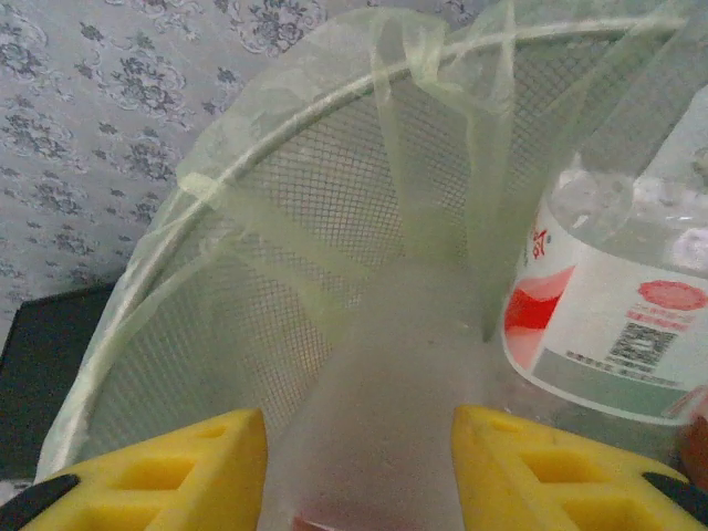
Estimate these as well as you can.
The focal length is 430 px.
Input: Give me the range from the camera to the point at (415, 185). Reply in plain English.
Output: Measured from the camera, the point at (415, 185) is 186 millimeters away.
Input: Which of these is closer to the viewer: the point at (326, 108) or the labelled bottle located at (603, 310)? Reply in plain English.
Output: In this photo, of the point at (326, 108) and the labelled bottle located at (603, 310), the one closer to the camera is the labelled bottle located at (603, 310).
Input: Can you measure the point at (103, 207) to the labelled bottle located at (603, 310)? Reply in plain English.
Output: Taking depth into account, the point at (103, 207) and the labelled bottle located at (603, 310) are 466 millimeters apart.
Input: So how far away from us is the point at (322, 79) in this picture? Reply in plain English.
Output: The range from the camera to the point at (322, 79) is 155 millimeters.
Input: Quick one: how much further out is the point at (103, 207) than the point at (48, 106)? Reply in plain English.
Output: Subtracting the depth of the point at (48, 106) from that of the point at (103, 207) gives 111 millimeters.
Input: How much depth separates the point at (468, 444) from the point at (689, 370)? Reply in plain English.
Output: Taking the point at (468, 444) as the reference, the point at (689, 370) is farther away by 27 millimeters.
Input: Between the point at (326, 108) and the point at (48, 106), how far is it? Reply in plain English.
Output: The actual distance between the point at (48, 106) and the point at (326, 108) is close to 292 millimeters.
